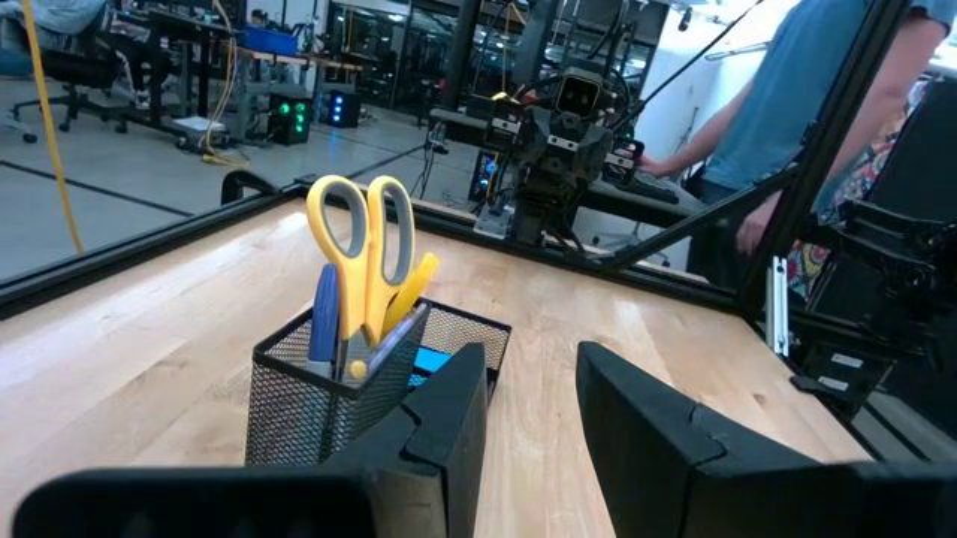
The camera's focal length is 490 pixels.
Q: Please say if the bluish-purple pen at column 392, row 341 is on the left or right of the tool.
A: left
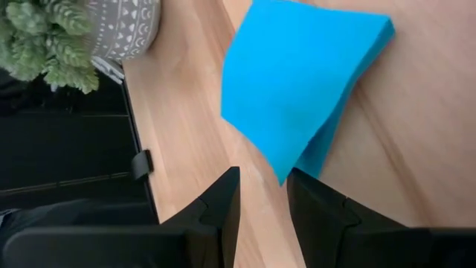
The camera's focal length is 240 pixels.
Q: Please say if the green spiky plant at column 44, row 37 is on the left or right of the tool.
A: left
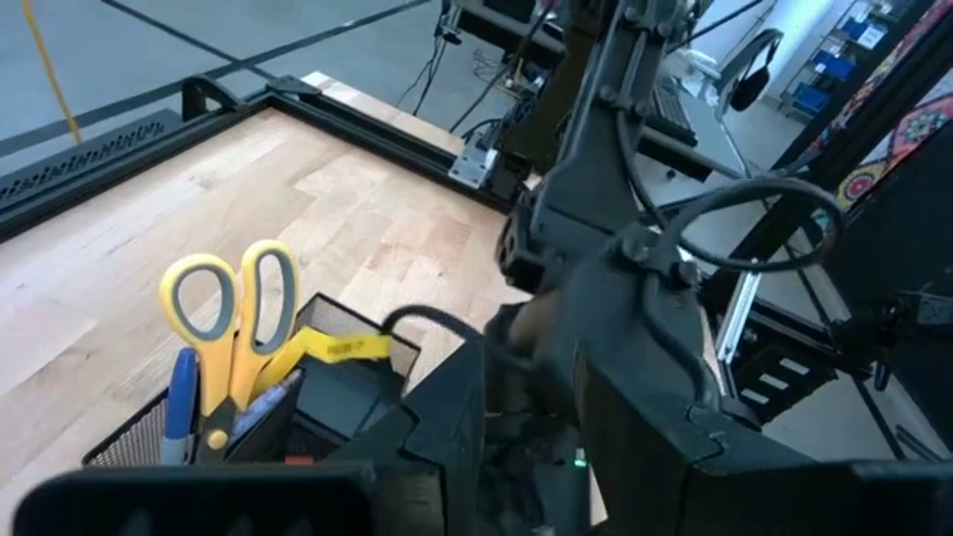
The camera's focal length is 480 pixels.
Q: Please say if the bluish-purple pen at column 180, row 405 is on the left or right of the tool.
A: left
